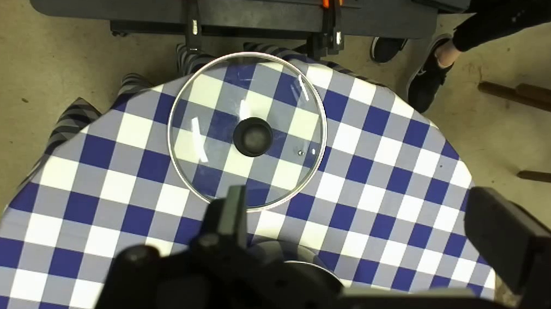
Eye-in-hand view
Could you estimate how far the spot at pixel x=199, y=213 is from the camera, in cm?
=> Roughly 62.8 cm
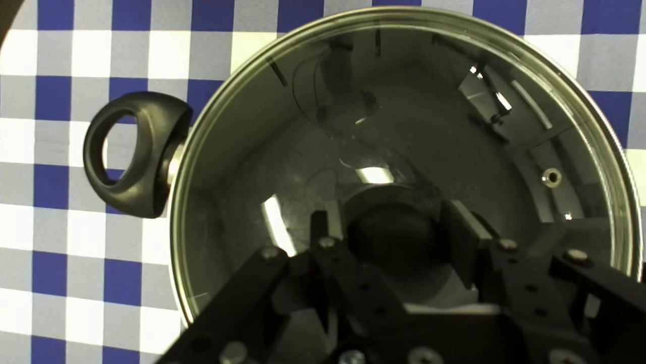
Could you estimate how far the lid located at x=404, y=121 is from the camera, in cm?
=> Roughly 21.3 cm
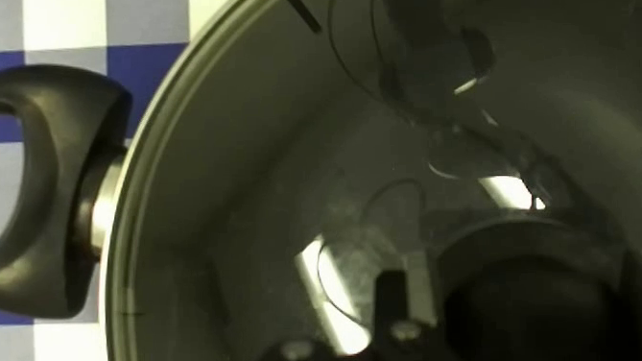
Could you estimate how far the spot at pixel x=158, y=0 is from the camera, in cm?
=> Roughly 34.7 cm
